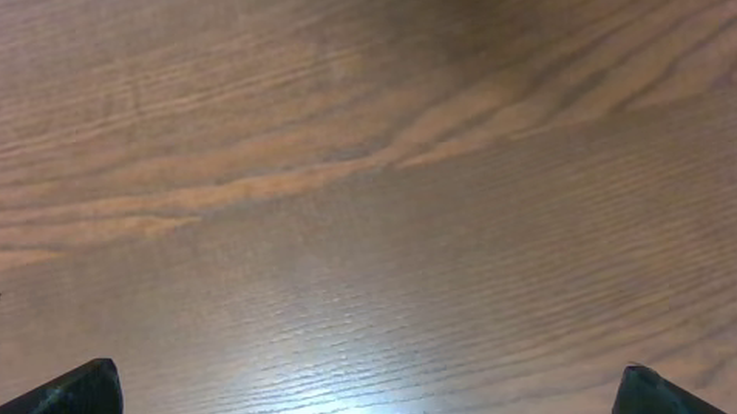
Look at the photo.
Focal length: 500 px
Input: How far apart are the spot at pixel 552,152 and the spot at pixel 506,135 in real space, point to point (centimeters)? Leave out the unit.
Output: 3.2
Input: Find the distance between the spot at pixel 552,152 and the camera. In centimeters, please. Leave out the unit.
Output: 32.6
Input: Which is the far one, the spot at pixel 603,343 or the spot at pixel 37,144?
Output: spot at pixel 37,144
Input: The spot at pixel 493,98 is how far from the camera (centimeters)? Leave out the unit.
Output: 33.2
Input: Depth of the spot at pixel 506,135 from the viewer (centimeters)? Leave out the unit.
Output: 32.9
